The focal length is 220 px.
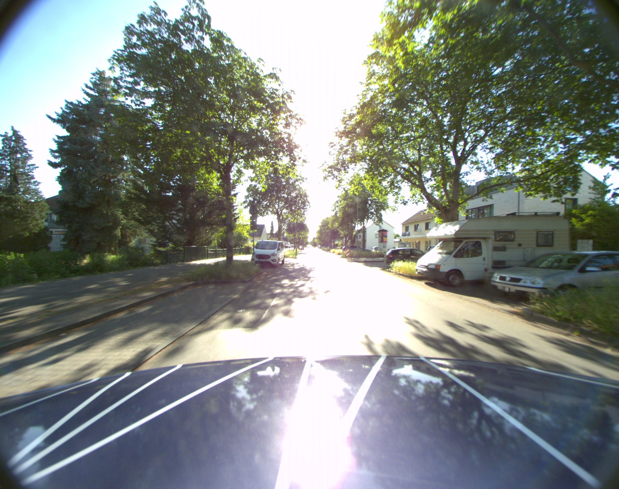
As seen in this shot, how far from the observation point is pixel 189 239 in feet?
59.9

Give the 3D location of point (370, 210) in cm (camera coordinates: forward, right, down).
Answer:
(3034, 831, -511)

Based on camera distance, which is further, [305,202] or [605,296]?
[305,202]

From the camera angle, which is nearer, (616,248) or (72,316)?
(72,316)

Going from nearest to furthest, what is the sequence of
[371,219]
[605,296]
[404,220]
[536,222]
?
[605,296], [536,222], [371,219], [404,220]

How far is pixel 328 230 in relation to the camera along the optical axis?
71883mm

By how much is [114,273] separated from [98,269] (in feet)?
2.34

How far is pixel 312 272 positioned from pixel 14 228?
2576 centimetres

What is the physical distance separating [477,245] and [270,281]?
9.04 m

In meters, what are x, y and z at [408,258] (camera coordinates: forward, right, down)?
(15.29, 6.86, 0.81)

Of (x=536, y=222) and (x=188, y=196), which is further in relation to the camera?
(x=188, y=196)

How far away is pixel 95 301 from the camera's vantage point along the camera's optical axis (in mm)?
5767

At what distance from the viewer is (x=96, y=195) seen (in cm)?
1652

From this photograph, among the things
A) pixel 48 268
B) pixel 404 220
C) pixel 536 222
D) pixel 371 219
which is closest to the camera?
pixel 536 222

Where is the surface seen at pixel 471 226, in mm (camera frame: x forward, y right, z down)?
(8173, 6056, -780)

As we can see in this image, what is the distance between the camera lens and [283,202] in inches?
967

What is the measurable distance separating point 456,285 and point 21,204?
3331 centimetres

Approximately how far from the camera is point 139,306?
18.1ft

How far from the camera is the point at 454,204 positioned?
1178 cm

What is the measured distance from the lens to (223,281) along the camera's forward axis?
896cm

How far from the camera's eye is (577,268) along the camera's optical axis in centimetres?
572

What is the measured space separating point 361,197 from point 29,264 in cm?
2730

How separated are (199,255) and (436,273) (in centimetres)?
1735
